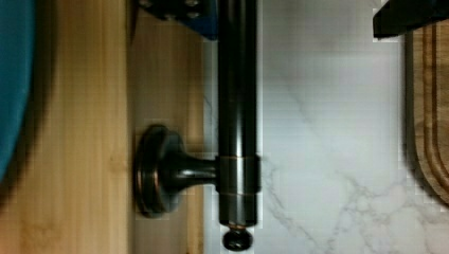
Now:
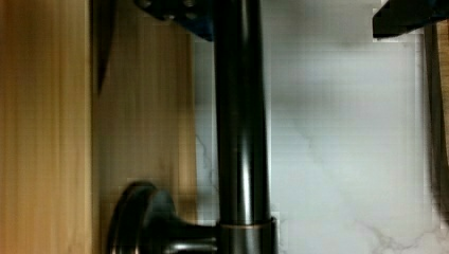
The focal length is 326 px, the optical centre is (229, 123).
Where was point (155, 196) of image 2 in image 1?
[169, 137]
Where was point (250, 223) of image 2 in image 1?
[240, 156]
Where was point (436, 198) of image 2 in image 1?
[406, 155]
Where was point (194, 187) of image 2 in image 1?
[202, 140]
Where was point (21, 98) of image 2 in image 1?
[77, 53]
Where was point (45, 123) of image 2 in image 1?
[94, 71]
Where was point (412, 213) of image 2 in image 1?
[384, 167]
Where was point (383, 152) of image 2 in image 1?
[363, 115]
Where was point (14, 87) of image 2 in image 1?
[71, 44]
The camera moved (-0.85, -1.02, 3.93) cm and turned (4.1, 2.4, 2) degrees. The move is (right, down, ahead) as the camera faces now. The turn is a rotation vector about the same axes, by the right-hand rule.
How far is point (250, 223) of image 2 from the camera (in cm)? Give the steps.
Match in image 1: (240, 156)
Lens distortion: small
With the camera's turn undone = (240, 156) rotated by (-4.1, -2.4, -2) degrees = (228, 180)
Parallax in y = 180 - 223 = -43 px
Pixels from centre = 180 - 123 = 57 px
Depth = (focal length · move down - pixels from centre · move ahead) / parallax = (326 · (-1.02) - 57 · 3.93) / (-43) = (-332.52 - 224.01) / (-43) = -556.53 / (-43) = 12.9 cm
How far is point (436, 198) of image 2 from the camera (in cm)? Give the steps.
Match in image 1: (406, 155)
Lens distortion: small
With the camera's turn undone = (406, 155) rotated by (-4.1, -2.4, -2) degrees = (392, 172)
Parallax in x = 392 - 436 = -44 px
Pixels from centre = 392 - 229 = 163 px
Depth = (focal length · move right - pixels from centre · move ahead) / parallax = (326 · (-0.85) - 163 · 3.93) / (-44) = (-277.1 - 640.59) / (-44) = -917.69 / (-44) = 20.9 cm
